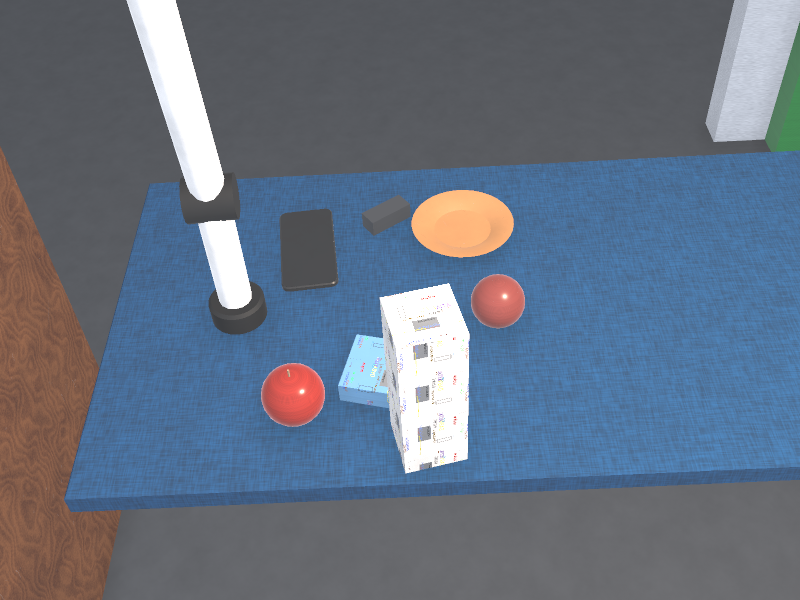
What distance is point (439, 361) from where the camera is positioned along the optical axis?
863mm

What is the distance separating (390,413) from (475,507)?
79.3 cm

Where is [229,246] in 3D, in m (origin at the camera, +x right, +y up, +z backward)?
(-0.199, 0.062, -1.052)

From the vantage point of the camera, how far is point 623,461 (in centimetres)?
98.3

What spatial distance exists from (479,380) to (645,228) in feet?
1.17

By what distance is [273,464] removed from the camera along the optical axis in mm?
1001

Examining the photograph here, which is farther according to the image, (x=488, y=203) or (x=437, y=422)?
(x=488, y=203)

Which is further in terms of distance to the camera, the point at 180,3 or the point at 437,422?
the point at 180,3

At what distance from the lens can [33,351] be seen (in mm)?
1402

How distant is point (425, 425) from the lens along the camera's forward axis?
931mm

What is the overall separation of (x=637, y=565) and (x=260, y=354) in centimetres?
90.3

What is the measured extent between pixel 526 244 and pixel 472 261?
81mm

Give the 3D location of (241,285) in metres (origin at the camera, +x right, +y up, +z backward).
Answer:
(-0.193, 0.018, -1.102)

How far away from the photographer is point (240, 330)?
3.705ft

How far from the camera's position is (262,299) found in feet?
3.73

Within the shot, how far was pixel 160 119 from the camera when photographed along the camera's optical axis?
2.71 m

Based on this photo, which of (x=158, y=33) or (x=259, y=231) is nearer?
(x=158, y=33)
